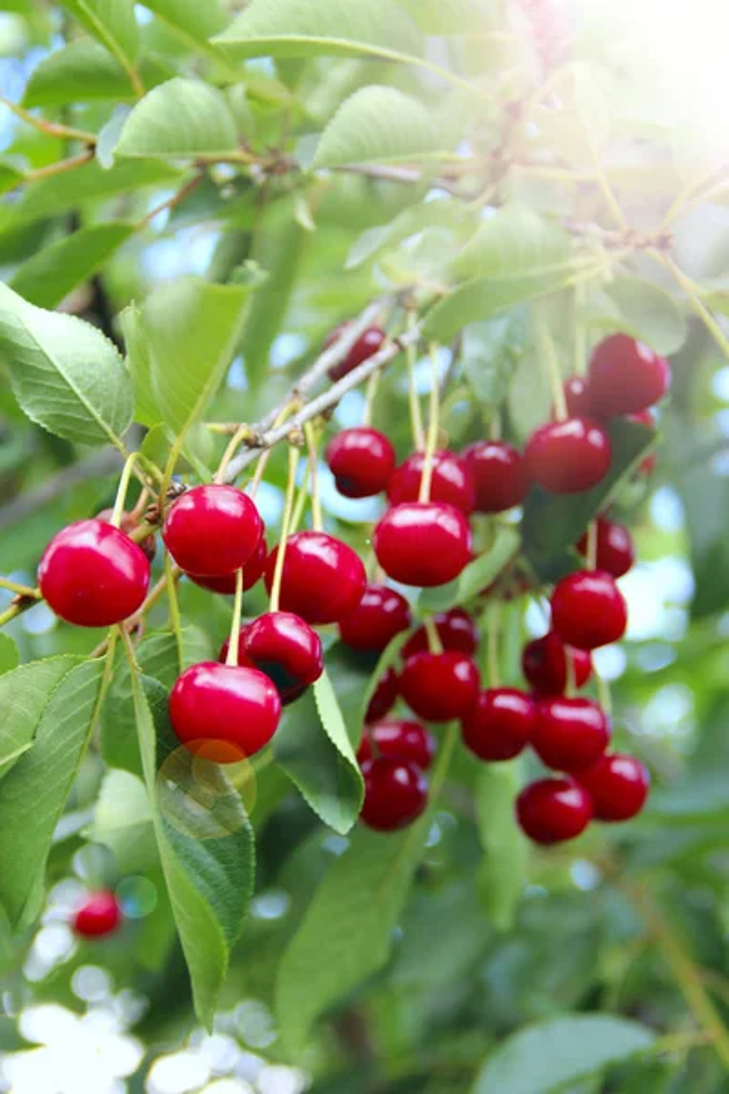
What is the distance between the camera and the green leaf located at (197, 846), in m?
0.317 m
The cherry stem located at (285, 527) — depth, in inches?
13.6 in
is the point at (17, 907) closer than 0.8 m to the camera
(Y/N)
Y
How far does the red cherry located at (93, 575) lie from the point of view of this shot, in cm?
30.5 cm
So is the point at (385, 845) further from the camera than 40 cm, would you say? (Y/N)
Y
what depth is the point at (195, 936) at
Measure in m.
0.311 m
